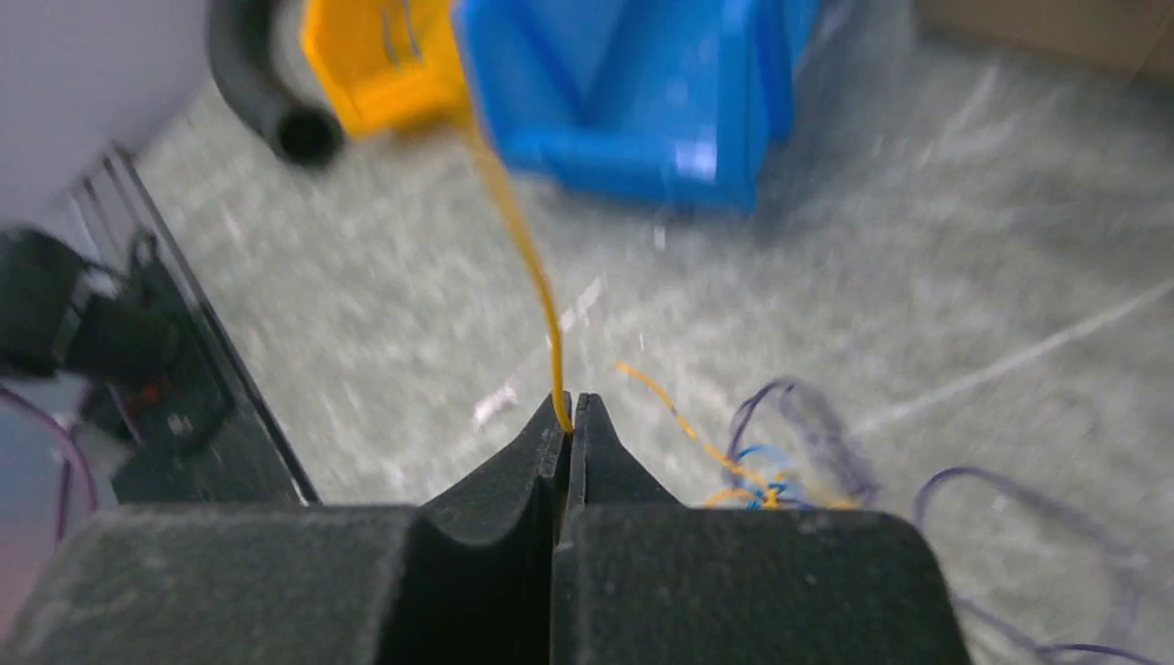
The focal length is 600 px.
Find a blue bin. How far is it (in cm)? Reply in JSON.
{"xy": [629, 90], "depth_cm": 38.1}
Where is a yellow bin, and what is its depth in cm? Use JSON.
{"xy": [377, 42], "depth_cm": 46.1}
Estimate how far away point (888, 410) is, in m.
0.267
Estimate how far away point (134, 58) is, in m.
0.584
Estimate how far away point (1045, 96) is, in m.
0.286
